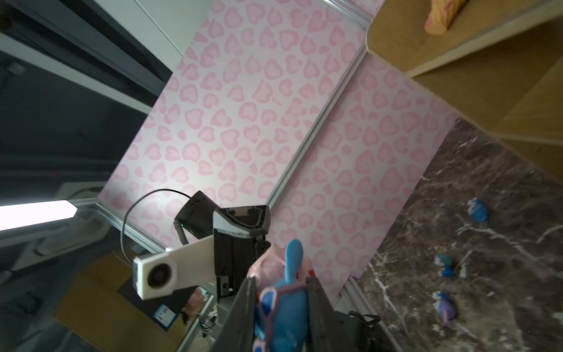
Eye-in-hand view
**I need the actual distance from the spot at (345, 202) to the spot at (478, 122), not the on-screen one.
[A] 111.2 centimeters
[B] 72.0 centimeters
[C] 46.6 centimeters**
[C]

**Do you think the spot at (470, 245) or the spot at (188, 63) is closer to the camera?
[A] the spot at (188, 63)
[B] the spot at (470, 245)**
[B]

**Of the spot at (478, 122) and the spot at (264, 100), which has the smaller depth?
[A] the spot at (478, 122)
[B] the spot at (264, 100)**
[A]

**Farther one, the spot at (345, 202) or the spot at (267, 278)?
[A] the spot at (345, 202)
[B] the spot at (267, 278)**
[A]

